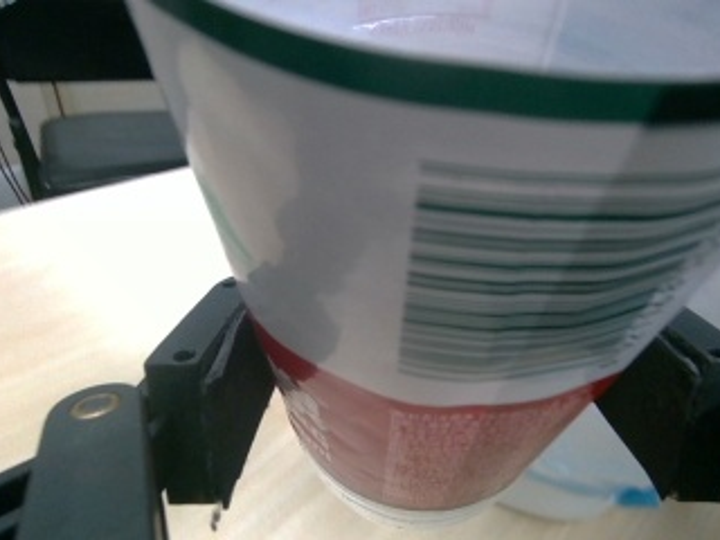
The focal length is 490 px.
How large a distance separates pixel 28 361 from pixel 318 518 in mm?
221

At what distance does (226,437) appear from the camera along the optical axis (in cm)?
7.4

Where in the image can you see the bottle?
(466, 226)

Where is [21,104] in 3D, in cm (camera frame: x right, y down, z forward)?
(-92.9, -45.5, 137.3)

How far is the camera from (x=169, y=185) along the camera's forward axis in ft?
1.781

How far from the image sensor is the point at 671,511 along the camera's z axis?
274mm

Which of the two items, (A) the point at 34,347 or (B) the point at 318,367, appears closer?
(B) the point at 318,367

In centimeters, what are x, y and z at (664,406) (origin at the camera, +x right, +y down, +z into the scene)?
(4.7, 2.1, 7.3)

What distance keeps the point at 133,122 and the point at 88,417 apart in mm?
1411

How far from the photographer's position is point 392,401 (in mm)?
61

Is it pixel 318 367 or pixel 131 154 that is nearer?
pixel 318 367

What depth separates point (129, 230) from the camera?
1.526ft

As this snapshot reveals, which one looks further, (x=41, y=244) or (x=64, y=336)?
(x=41, y=244)

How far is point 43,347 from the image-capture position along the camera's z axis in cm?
33.9

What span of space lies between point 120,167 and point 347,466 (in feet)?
3.823

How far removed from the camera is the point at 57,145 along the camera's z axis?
114.8cm

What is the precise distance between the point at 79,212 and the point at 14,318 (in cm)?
15.4

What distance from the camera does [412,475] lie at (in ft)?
0.248
